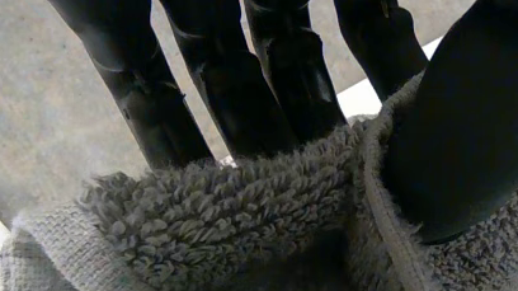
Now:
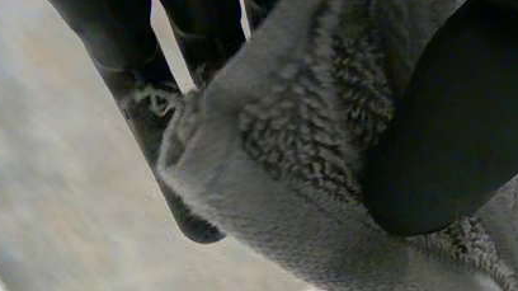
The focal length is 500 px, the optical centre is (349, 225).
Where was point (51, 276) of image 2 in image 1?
out of view
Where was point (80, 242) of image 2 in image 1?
[4, 97]
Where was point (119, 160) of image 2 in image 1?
[28, 6]
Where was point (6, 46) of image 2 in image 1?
out of view
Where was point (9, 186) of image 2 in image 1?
out of view
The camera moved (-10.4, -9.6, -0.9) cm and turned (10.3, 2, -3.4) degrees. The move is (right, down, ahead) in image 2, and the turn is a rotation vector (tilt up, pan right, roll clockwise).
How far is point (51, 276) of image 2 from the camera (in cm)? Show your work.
In image 1: out of view, so can't triangulate
Depth ≈ 63.0 cm
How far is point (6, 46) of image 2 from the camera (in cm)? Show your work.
In image 1: out of view, so can't triangulate
Depth ≈ 56.9 cm
